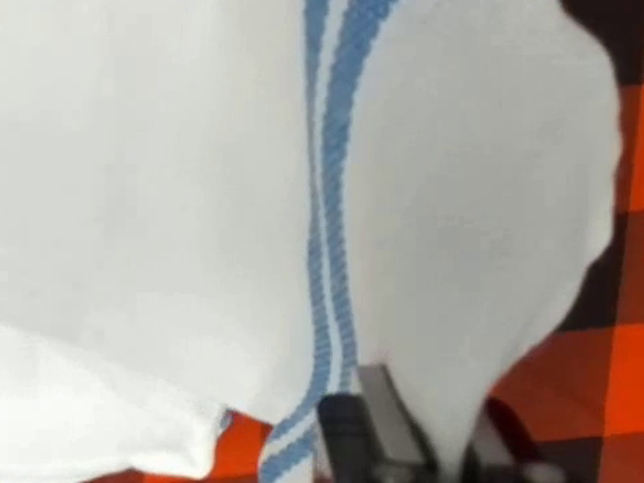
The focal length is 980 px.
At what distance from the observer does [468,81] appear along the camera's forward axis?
0.546 ft

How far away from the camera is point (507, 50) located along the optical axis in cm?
16.4

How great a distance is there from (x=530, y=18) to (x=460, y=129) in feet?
0.065

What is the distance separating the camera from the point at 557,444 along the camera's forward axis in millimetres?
354

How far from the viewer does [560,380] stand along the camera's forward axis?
0.348 metres

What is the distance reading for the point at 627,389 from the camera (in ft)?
1.157

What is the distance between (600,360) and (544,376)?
0.020 m

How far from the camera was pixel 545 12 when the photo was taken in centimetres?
16.4

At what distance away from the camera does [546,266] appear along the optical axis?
0.507ft

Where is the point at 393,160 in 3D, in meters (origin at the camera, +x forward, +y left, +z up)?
(0.177, -0.012, 0.014)

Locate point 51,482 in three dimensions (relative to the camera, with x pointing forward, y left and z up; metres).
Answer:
(0.317, 0.090, -0.080)

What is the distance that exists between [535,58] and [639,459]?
0.781ft

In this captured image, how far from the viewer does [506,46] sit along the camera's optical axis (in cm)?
16.4

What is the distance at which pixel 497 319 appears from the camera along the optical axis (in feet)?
0.509

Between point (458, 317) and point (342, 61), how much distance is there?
5.4 cm

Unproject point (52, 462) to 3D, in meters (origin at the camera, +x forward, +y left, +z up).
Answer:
(0.317, 0.090, -0.074)
